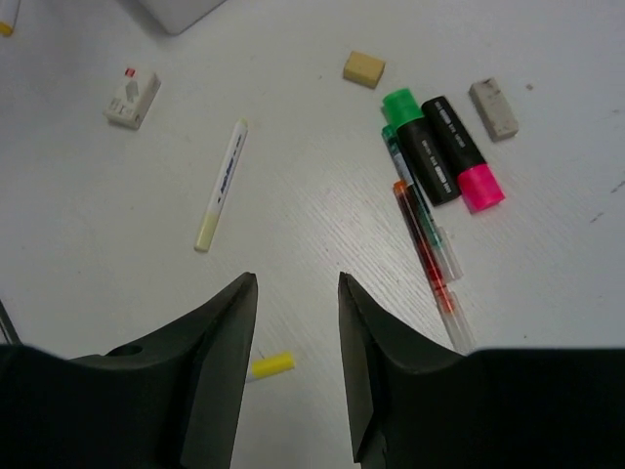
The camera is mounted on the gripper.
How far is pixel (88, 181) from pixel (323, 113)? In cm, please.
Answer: 22.2 cm
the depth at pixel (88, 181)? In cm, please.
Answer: 34.5 cm
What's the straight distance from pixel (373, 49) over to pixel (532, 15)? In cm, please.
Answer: 15.3 cm
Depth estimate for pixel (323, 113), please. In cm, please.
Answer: 34.5 cm
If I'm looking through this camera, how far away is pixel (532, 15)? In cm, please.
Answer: 35.6 cm
